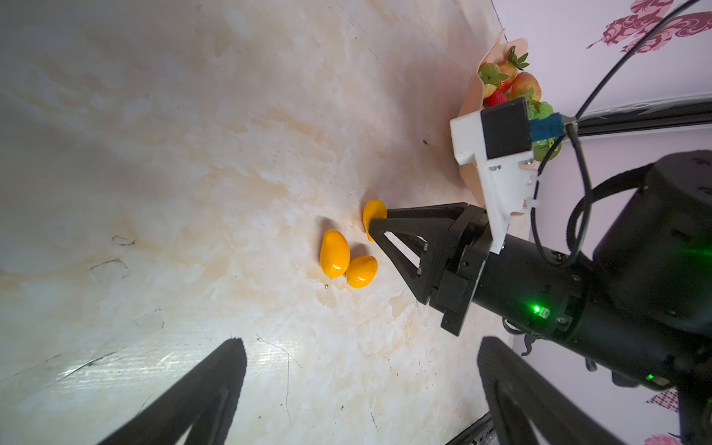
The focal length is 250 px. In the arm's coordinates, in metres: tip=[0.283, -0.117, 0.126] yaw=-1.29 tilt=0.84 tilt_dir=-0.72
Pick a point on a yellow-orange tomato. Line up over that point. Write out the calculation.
Yellow-orange tomato: pixel (362, 269)
Where the gripper would land: (249, 282)
Gap right in the picture ≈ 0.093 m
Gap up in the picture ≈ -0.005 m (measured in the arm's xy plane; from this camera angle, the point appears above the landing spot)
Picture right, in the arm's axes = (cos(yaw), sin(yaw)) = (cos(-1.29), sin(-1.29)) = (0.277, -0.961)
Picture up, in the arm's axes = (-sin(yaw), cos(yaw)) = (0.961, 0.277)
Move = gap right × picture right + gap up × picture up = 0.093 × (0.277, -0.961) + (-0.005) × (0.961, 0.277) = (0.021, -0.091) m
New position = tip + move = (0.283, -0.117) + (0.021, -0.091) = (0.304, -0.208) m
Length of the move = √(0.021² + (-0.091)²) = 0.093 m
Already lined up (within 0.02 m)? 0.093 ≥ 0.02, so no
